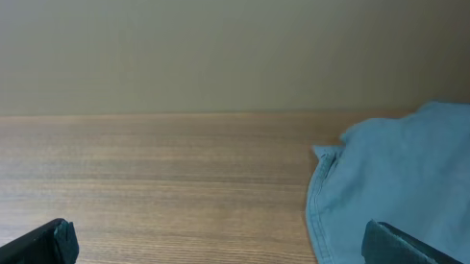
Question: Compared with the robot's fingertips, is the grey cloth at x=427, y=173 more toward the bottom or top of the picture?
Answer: top

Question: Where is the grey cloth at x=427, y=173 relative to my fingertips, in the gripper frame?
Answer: 23.0 cm right / 12.6 cm down / 22.0 cm forward

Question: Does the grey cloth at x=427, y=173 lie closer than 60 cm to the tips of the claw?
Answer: yes

